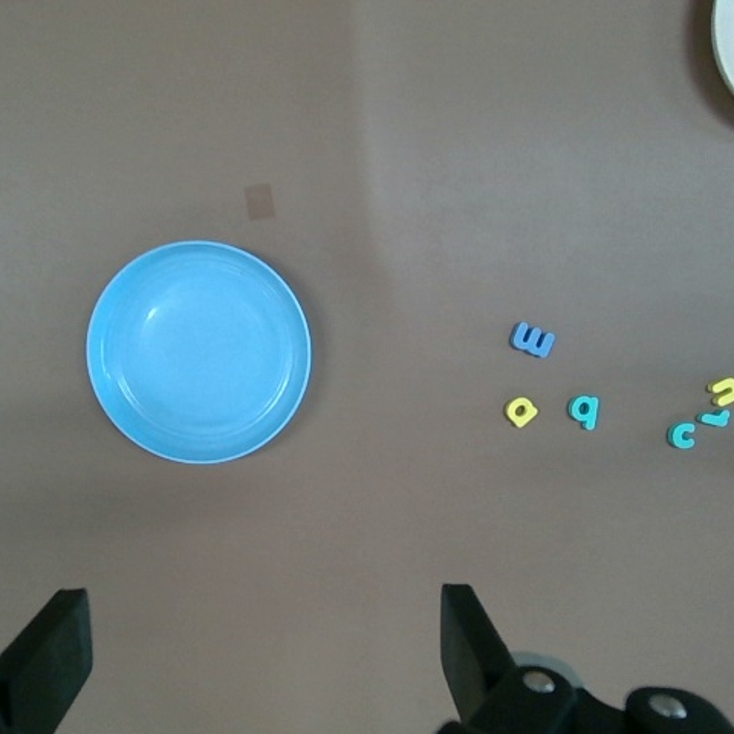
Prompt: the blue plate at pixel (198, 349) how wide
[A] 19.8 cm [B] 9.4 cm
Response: A

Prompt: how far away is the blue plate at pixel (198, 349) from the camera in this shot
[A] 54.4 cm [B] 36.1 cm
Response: A

